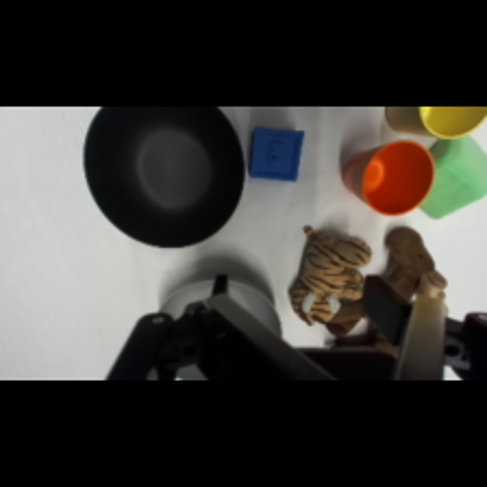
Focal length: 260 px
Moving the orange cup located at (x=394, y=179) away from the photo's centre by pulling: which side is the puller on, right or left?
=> Right.
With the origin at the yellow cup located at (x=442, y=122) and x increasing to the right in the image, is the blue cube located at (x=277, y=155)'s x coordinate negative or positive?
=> Negative.
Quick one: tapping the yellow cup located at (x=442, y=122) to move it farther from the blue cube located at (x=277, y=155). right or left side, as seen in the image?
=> Left.
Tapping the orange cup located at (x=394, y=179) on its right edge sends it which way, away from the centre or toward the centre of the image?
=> Toward the centre.
